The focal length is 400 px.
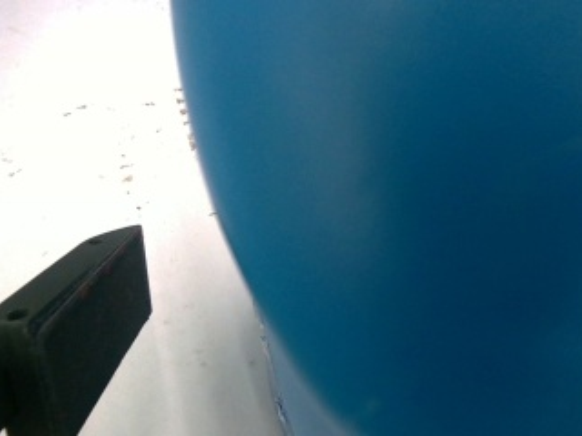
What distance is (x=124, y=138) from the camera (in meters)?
0.244

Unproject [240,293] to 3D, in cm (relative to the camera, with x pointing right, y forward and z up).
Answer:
(-2.4, 18.6, -3.6)

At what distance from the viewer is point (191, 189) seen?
8.69 inches

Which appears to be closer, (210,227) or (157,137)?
(210,227)

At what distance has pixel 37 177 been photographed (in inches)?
9.01

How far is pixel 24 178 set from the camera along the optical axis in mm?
228

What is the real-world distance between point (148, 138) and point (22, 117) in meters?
0.090

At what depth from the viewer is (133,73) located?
28.0cm

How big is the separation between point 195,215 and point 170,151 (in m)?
0.051

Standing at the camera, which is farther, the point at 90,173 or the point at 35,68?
the point at 35,68

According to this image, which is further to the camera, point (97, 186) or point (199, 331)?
point (97, 186)

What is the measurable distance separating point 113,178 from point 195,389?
129 mm

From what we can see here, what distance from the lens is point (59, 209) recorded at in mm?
215

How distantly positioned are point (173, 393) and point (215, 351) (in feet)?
0.075

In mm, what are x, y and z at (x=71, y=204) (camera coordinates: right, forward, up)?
(-120, 217, 7)

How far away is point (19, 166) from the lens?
9.21 inches

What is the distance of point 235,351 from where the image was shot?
171 mm

